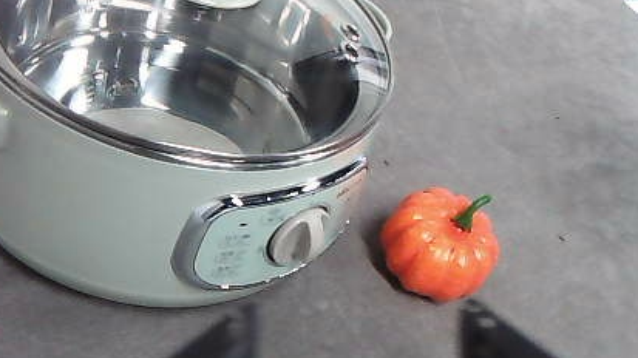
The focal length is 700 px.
**Which of the knob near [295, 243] or the pumpkin would come nearer the other if slid rightward in the camera's view?
A. the pumpkin
B. the knob**
B

**If y increases upward from the bottom of the image, is the y of the lid minus the y of the knob positive or negative?
A. negative
B. positive**
B

**If you walked around to the far side and faced the camera, would the lid be on your left or right relative to the knob?
A. left
B. right**
B

**To widen the gap between the lid and the pumpkin, which way in the picture should the lid be slid, right or left?
A. right
B. left**
B

**If you convert top-origin pixel y to y-up coordinates using y' = height - y, which has the smaller y', the knob or the lid?
A. the lid
B. the knob**
B

**Tapping the pot near [169, 88] on its left edge sends it which way, away from the centre or toward the centre of the image?
A. toward the centre
B. away from the centre**
A

